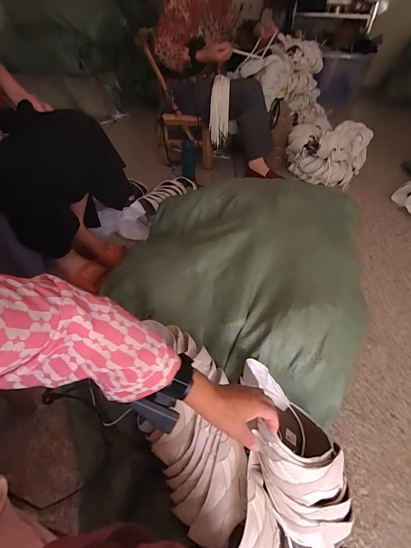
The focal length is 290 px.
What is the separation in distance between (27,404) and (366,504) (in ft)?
2.61

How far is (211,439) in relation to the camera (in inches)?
21.12

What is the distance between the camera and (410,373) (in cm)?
81.1

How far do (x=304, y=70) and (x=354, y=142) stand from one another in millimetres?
628

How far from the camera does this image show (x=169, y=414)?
381mm

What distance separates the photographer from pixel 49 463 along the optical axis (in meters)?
0.65

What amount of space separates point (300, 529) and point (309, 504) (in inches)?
2.07

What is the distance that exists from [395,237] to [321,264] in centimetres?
79.1

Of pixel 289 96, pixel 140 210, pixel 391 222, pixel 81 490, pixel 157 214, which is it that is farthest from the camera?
pixel 289 96

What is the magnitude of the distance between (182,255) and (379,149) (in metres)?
1.77

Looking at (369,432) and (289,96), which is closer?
(369,432)

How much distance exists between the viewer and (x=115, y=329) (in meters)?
0.32

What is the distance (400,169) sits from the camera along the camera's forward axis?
5.735ft

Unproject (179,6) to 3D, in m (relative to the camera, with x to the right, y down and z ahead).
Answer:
(-0.098, -0.995, 1.077)

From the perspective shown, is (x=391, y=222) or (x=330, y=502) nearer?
(x=330, y=502)

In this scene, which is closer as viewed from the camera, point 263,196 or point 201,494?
point 201,494

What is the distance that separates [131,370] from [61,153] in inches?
27.84

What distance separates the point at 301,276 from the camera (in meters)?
0.69

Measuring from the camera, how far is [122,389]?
0.36m

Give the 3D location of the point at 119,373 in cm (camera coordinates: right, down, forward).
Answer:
(-10.1, 11.7, 34.0)

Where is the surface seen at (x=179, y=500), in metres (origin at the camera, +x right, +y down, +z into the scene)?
(-0.046, 0.401, 0.511)

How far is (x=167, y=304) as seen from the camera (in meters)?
0.71

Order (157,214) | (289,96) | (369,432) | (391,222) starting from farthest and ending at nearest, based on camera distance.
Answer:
(289,96) → (391,222) → (157,214) → (369,432)
